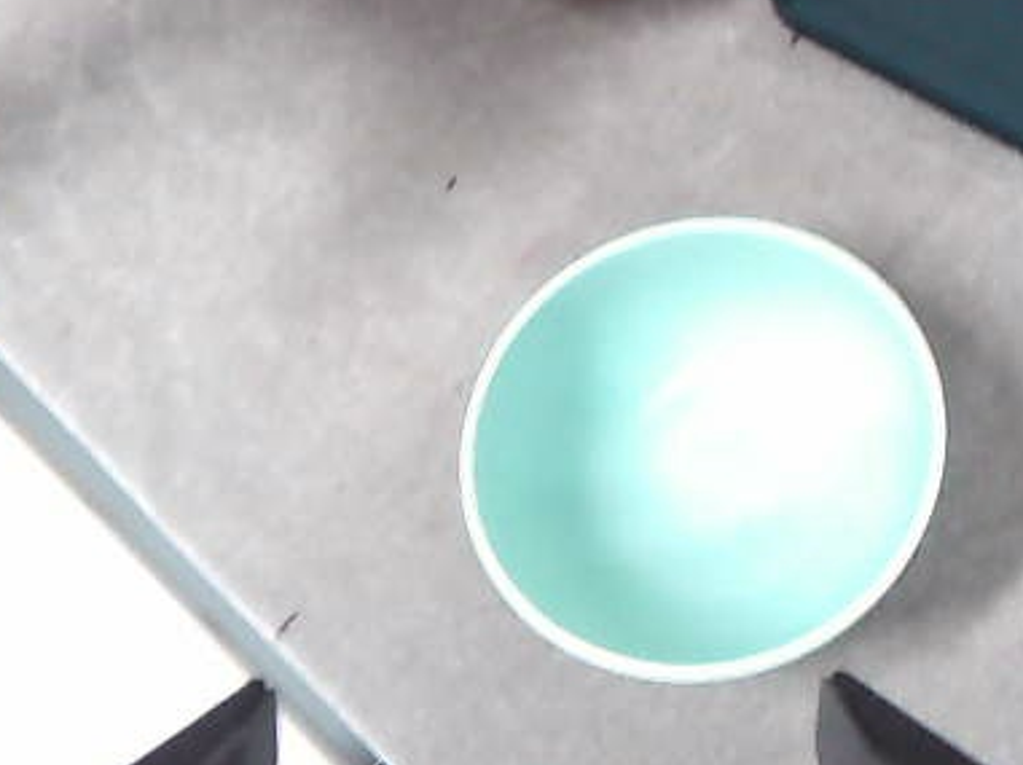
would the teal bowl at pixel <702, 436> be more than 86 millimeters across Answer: Yes
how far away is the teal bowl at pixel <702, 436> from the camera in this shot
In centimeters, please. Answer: 35.7 centimeters
